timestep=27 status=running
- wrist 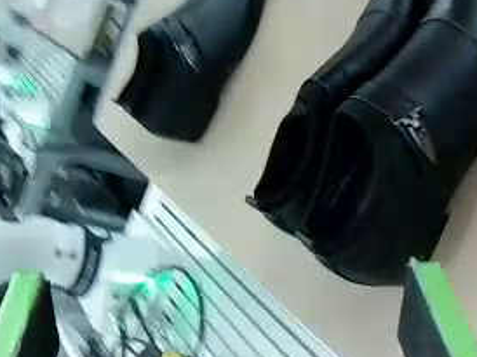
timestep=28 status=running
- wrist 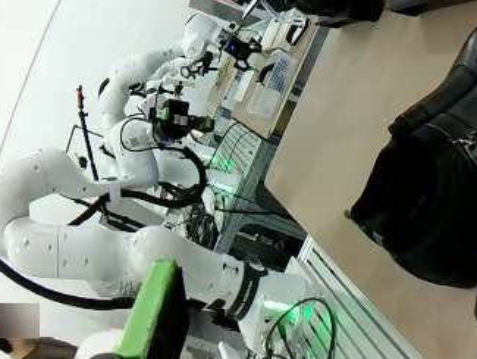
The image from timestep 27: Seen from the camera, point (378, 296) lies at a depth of 51.7cm.
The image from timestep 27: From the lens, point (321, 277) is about 58.1cm away.
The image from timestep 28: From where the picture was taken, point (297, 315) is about 110.0cm away.
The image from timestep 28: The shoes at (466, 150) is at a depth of 41.8cm.
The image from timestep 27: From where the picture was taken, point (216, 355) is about 92.1cm away.
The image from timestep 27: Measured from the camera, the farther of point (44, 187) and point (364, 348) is point (44, 187).
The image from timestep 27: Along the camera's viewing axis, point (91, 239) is 107.3cm out.
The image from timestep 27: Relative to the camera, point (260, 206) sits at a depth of 52.3cm.
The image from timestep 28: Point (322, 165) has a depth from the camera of 95.3cm.
